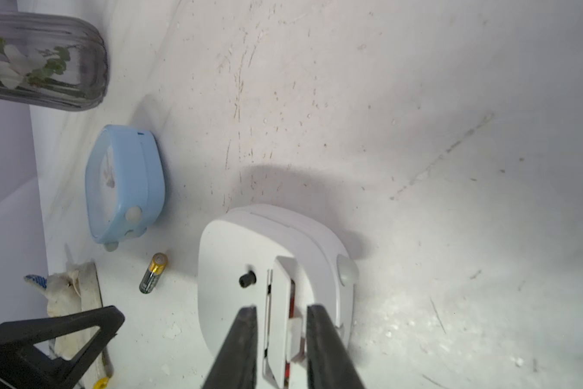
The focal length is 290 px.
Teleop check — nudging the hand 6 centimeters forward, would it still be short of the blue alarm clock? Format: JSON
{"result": true}

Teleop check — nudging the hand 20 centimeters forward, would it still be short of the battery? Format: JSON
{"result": false}

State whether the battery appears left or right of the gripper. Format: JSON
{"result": "left"}

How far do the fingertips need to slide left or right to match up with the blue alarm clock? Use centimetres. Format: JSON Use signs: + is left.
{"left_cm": 12.9}

